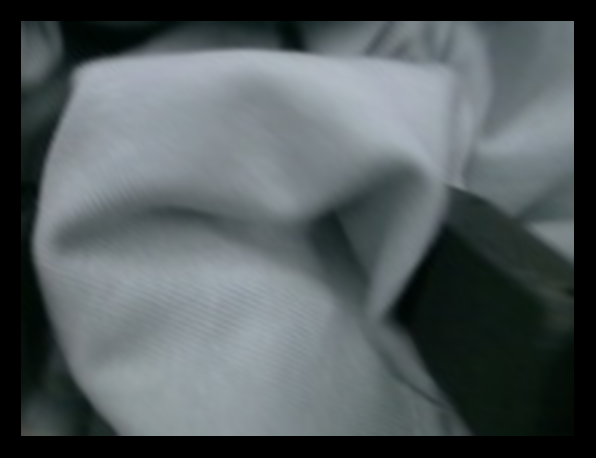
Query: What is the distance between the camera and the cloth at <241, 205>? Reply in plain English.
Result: Depth: 7.5 cm.
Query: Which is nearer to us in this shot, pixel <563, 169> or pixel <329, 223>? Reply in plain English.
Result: pixel <329, 223>
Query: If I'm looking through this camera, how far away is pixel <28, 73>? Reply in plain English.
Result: Pixel <28, 73> sits about 8.1 cm away.
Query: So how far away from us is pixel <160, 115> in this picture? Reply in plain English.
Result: It's about 7.1 cm away.
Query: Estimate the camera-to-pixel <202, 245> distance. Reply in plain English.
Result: 7.6 cm from the camera.
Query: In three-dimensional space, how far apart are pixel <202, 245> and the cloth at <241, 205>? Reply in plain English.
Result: Around 0.7 cm, point to point.
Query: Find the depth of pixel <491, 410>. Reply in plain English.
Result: 8.3 cm.
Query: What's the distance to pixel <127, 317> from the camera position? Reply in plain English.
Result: Estimated at 7.3 cm.
